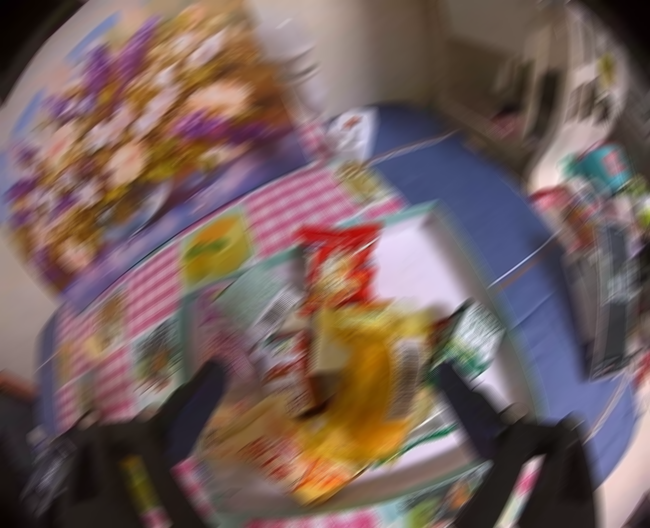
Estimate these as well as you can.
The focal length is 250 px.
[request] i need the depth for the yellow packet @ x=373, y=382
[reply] Close to 126 mm.
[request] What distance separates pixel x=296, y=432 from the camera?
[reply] Pixel x=296, y=432 sits about 140 mm away.
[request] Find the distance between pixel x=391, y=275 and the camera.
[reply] I'd estimate 230 mm.
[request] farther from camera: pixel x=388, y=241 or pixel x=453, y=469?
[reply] Pixel x=388, y=241, I'd say.
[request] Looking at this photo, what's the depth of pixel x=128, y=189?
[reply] Pixel x=128, y=189 sits about 251 mm away.
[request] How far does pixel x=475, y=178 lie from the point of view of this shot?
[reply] It's about 264 mm away.
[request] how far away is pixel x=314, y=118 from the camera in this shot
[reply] Maybe 202 mm.
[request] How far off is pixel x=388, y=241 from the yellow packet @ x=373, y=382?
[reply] About 159 mm, straight-line.
